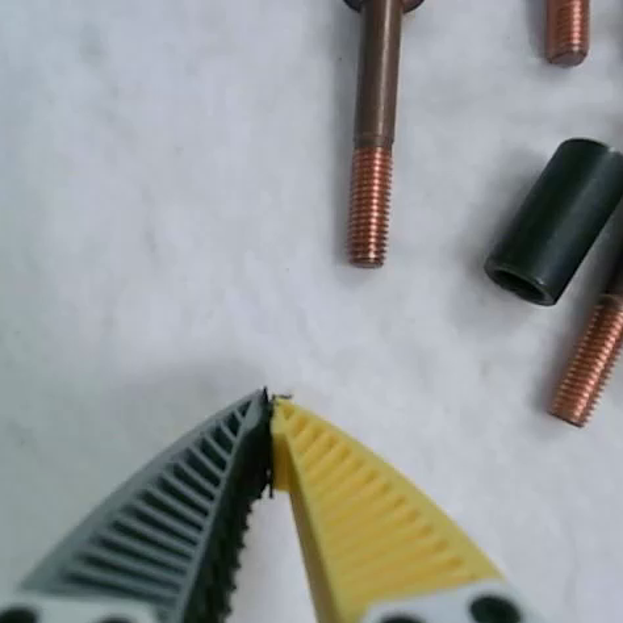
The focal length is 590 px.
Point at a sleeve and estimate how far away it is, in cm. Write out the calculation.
Position in the image: (559, 221)
Endpoints: (526, 198), (595, 241)
Apparent size = sqrt((595 - 526)^2 + (241 - 198)^2) = 81 px
Physical size: about 1.8 cm
Depth = focal length * physical size / apparent size = 590 * 1.8 / 81 = 13.1 cm
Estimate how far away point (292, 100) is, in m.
0.152
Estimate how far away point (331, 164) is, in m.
0.149
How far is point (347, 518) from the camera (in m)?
0.091
